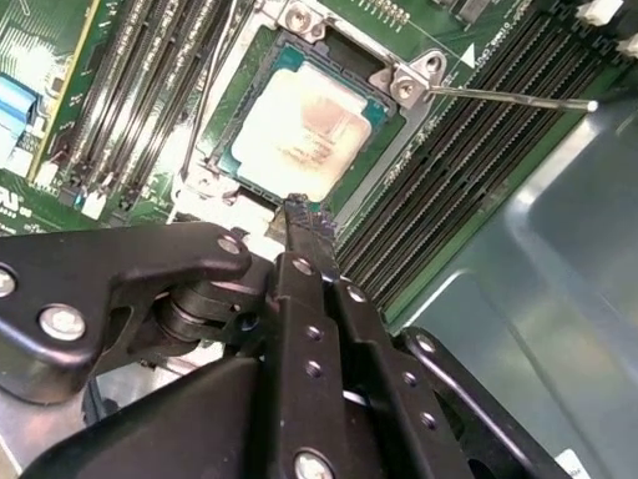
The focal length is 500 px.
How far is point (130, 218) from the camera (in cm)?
21.3
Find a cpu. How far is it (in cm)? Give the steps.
Location: (304, 127)
Opposite edges: (264, 190), (336, 83)
Span in the image = √((336 − 264)² + (190 − 83)²) = 129 px
Real span ≈ 4.8 cm
Depth = focal length × real span ÷ span in the image = 500 × 4.8 ÷ 129 = 18.6 cm
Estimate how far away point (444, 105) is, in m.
0.187
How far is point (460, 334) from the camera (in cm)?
20.1
